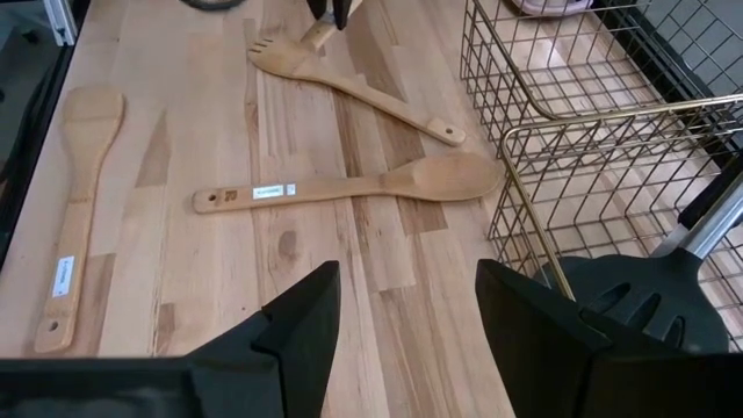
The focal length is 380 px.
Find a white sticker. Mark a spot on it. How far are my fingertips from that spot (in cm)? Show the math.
Where the fingertips would meet: at (414, 273), depth ≈ 10.9 cm
White sticker: at (63, 278), depth ≈ 32.2 cm
Forward = object depth − fingertip depth = 32.2 − 10.9 = 21.3 cm
Right of the fingertips ≈ -28.4 cm
Down from the fingertips ≈ 4.1 cm
Total distance = √(forward² + right² + down²) = √(21.3² + (-28.4)² + 4.1²) = 35.7 cm
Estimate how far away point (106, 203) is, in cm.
36.3
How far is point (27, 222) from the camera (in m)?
0.349
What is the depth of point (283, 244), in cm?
34.8
